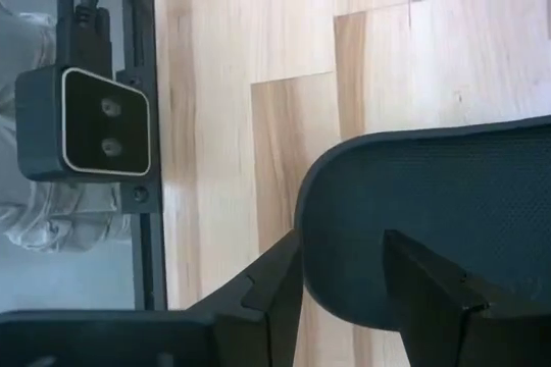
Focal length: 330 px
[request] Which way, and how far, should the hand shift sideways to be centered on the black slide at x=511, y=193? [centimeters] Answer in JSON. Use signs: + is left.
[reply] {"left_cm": -6.1}
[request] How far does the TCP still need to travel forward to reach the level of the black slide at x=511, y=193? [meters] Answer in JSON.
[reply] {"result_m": 0.014}
